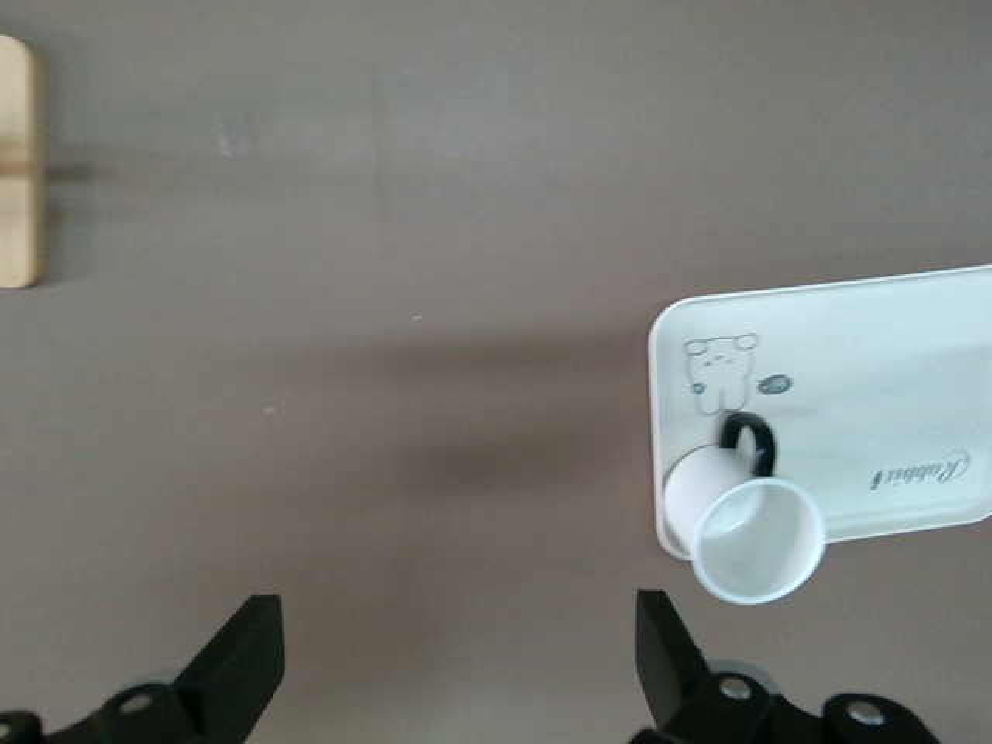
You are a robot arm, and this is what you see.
Determine, in the wrist camera frame, whether the TCP must shift up or down to point straight at the tray at (865, 372). Tell me briefly. -> The answer is up.
Determine the left-right offset of the cup from the fingertips. A rough figure will do. Tell me briefly. -> Something like 0.21 meters right.
The tray at (865, 372), left or right of the fingertips, and how much? A rough figure will do. Tell me briefly. -> Should be 0.30 meters right.
How far must the end effector move forward until its tips are level with the cup? A rough figure will do. Tell me briefly. -> 0.31 meters in the pointing direction.
